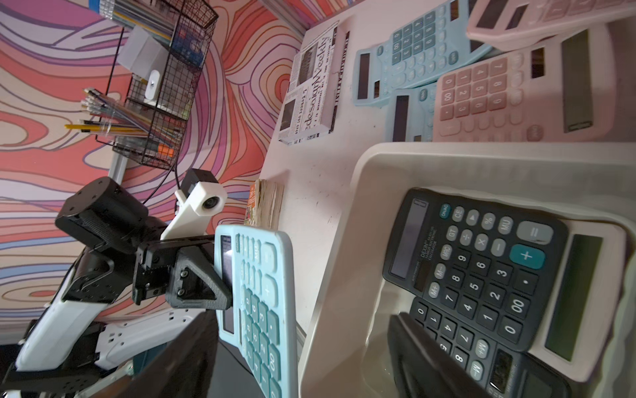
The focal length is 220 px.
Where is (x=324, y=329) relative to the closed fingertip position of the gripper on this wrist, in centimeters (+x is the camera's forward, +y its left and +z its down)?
(16.5, -2.0, 9.1)

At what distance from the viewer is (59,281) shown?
57.1cm

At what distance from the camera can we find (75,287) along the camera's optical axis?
0.945 feet

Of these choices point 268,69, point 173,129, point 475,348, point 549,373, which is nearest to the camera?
point 549,373

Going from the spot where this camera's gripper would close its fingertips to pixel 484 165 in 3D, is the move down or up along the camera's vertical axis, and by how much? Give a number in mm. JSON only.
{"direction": "up", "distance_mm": 76}

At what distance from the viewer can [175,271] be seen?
25.2 centimetres

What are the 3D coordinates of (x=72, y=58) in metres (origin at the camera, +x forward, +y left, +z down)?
(0.495, 0.523, -0.291)

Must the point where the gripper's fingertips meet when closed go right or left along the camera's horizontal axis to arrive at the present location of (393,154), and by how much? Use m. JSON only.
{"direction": "right", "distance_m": 0.087}

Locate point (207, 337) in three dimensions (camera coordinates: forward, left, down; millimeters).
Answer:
(80, 36, 47)

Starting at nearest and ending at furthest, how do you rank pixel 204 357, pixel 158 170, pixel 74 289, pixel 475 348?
pixel 204 357
pixel 475 348
pixel 74 289
pixel 158 170

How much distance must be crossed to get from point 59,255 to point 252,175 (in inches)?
21.12

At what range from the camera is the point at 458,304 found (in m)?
0.236

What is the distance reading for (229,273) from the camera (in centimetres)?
24.3

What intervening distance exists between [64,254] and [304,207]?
62.1 centimetres

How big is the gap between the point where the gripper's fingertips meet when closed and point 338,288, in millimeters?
177

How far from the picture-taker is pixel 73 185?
0.544 metres

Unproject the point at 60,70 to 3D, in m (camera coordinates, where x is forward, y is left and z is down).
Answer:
(0.490, 0.544, -0.265)

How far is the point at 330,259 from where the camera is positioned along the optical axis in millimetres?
256

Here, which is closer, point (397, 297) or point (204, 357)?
point (204, 357)

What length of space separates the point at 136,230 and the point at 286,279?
0.808ft

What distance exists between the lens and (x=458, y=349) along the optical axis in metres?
0.243

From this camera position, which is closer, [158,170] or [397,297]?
[397,297]

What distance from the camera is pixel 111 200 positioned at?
0.262m

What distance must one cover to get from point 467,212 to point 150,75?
1.906 feet

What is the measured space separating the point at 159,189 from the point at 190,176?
49.5 centimetres

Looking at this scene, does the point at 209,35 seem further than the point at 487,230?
Yes
